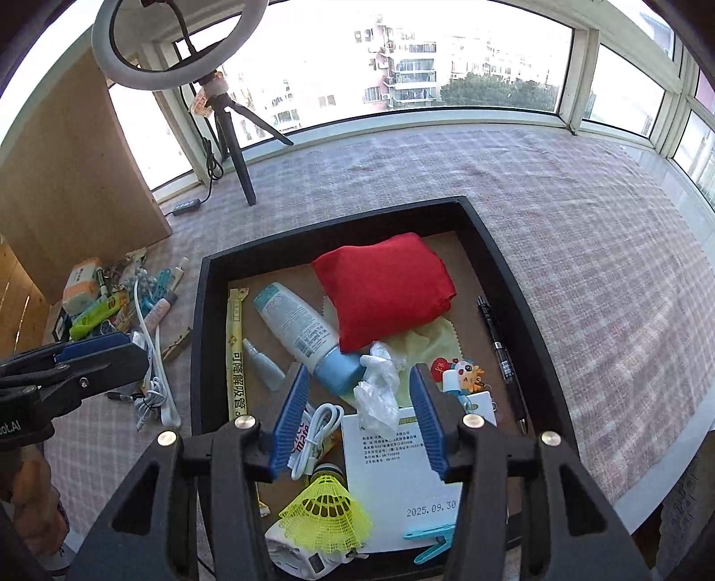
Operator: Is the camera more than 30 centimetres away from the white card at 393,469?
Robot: No.
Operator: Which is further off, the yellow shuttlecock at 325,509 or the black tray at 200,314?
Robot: The black tray.
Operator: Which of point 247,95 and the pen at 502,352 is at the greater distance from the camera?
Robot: Point 247,95.
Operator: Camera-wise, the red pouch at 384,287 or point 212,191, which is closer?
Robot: The red pouch at 384,287.
